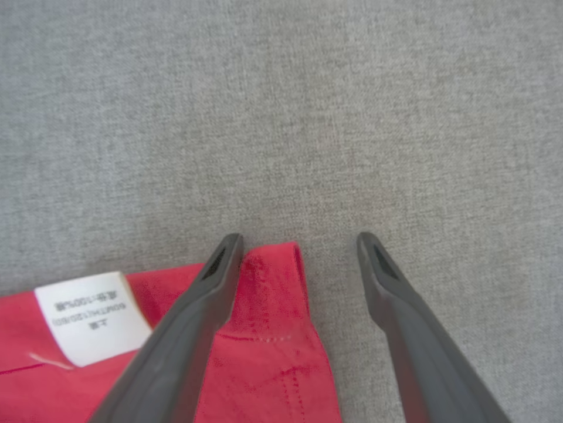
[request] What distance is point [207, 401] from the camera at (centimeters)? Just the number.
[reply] 10.1
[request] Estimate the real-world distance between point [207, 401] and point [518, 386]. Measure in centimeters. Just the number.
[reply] 11.5
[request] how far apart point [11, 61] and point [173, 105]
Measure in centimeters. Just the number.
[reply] 6.1
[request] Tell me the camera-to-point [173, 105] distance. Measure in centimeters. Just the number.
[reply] 10.0
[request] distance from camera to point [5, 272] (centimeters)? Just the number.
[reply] 10.8
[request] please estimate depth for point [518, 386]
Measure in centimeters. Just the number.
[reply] 9.9
